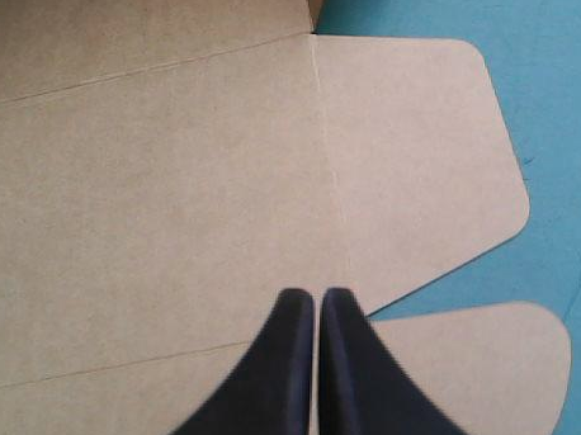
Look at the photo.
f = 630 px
Query: Tell me the distance from the viewpoint to point (448, 310). A rough figure will do. Tell me briefly.
Result: The range from the camera to point (448, 310) is 313 mm.
Query: Can you tell how far point (189, 412) is from the camera? A rough figure will do. Tell me briefly.
Result: From the lens, point (189, 412) is about 313 mm away.
Query: Find the distance between point (251, 33) and the camera. A rough figure will do. Tell me briefly.
Result: The distance from the camera to point (251, 33) is 387 mm.
Query: distance point (514, 187) and point (448, 310)
A rough figure will do. Tell me briefly.
Result: The segment joining point (514, 187) and point (448, 310) has a length of 74 mm.
Query: What is the distance between the camera and point (62, 264)? A rough figure will do. Tell me briefly.
Result: Point (62, 264) lies at roughly 354 mm from the camera.
Query: depth from camera for point (478, 346)
A rough figure will do. Tell me briefly.
Result: Point (478, 346) appears at a camera distance of 304 mm.
Query: Say the depth of point (514, 187). A rough figure will do. Tell me briefly.
Result: Seen from the camera, point (514, 187) lies at a depth of 327 mm.
